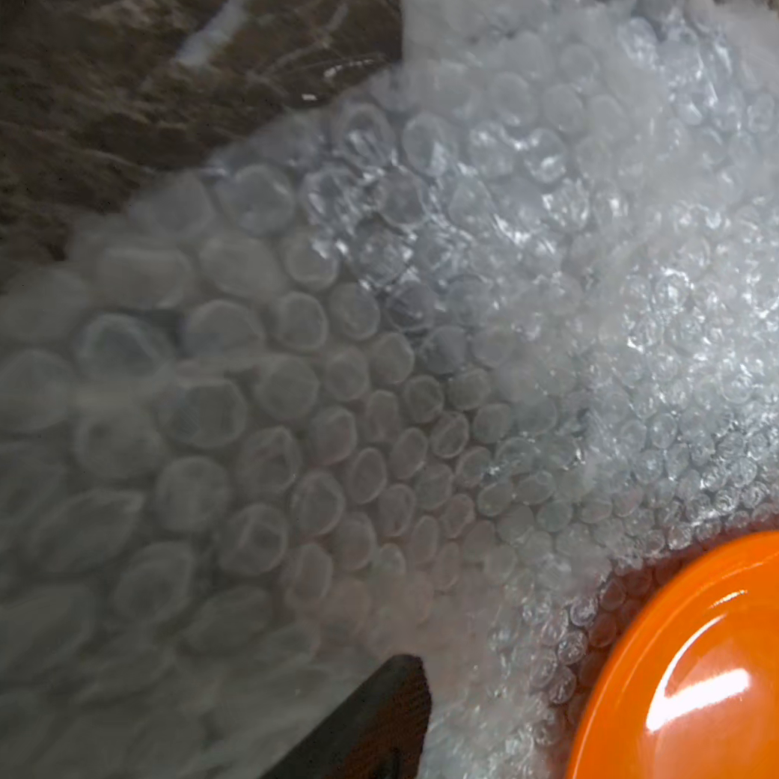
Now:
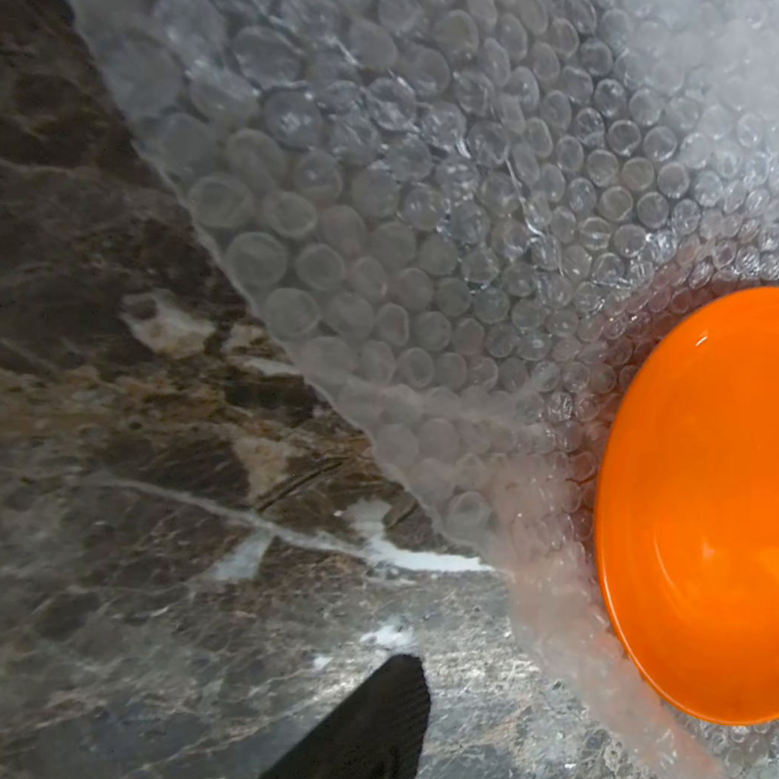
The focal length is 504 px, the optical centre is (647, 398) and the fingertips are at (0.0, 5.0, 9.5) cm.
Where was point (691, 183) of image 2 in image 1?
[576, 511]
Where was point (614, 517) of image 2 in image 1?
out of view
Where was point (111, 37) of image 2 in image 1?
out of view
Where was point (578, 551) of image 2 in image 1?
out of view
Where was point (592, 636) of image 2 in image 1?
out of view
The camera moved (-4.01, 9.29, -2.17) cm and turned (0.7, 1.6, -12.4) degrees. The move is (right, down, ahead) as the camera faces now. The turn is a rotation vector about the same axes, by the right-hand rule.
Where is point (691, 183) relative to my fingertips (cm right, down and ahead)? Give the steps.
Same point in image 1: (576, 511)
Lens distortion: small
Without the rotation = (576, 511) rotated by (-0.7, -1.6, 12.4) degrees = (538, 498)
Parallax in y = 498 - 183 = 315 px
Pixels from centre = 498 - 398 = 100 px
Depth = (focal length * move down - pixels from centre * move ahead) / parallax = (504 * 9.29 - 100 * (-2.17)) / 315 = (4682.16 - (-217)) / 315 = 4899.16 / 315 = 15.6 cm
Right of the camera: about 1.4 cm
Down from the camera: about -6.2 cm
From the fingertips = (right, down, depth) - fingertips = (1.4, -6.2, 15.6) - (0.0, 5.0, 9.5) = (1.4, -11.2, 6.1) cm
Is that point where the fingertips would close? no
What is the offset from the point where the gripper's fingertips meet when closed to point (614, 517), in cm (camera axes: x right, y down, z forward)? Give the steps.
Same point in image 1: out of view, so can't triangulate
Depth by eye: about 16.1 cm
Right of the camera: about -1.1 cm
Down from the camera: about 3.6 cm
From the fingertips = (right, down, depth) - fingertips = (-1.1, 3.6, 16.1) - (0.0, 5.0, 9.5) = (-1.1, -1.4, 6.6) cm
Is that point where the fingertips would close? no
